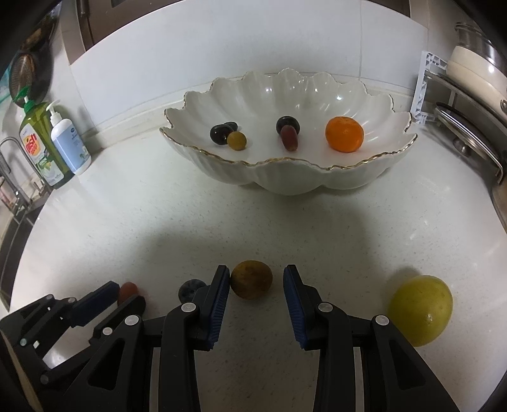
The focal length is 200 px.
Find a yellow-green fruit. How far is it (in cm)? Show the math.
Position in the image: (252, 276)
Edge pixels: (251, 260), (251, 299)
Apparent size = 299 − 260 = 39 px
Actual size ≈ 2.5 cm
Depth = focal length × actual size ÷ apparent size = 200 × 2.5 ÷ 39 = 12.8 cm
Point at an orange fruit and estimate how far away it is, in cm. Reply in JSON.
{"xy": [344, 132], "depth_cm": 18.2}
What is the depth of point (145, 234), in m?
0.173
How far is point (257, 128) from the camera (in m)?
0.253
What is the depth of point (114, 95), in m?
0.265
